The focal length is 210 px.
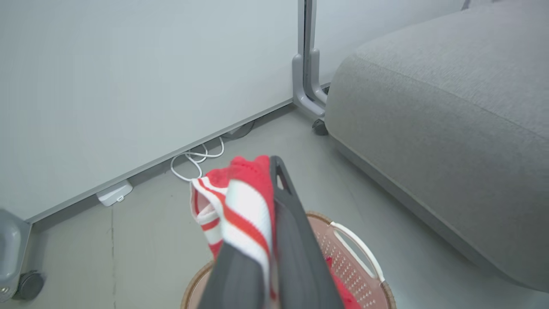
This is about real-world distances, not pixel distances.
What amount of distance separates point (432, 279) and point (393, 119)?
350 mm

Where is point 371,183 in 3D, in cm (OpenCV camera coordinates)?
(28.0, 10.6, 61.4)

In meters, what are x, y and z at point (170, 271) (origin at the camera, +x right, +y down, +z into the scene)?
(-0.252, 0.295, 0.490)

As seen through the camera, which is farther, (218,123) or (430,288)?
(218,123)

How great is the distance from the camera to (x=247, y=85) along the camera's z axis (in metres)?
0.684

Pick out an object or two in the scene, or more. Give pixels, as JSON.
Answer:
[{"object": "striped fabric", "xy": [239, 201]}]

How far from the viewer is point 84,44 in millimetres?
412

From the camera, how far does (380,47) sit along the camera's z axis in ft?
1.494

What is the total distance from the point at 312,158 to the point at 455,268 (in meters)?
0.442

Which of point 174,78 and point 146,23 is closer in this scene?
point 146,23

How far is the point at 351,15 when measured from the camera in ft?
2.486

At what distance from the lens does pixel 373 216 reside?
544mm

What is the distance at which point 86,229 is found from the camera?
58.4 centimetres

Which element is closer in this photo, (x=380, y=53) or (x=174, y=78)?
(x=380, y=53)

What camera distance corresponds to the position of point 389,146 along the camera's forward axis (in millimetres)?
437

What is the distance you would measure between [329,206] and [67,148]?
0.689 meters

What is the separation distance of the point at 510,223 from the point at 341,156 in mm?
433

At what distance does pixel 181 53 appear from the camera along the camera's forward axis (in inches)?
20.64
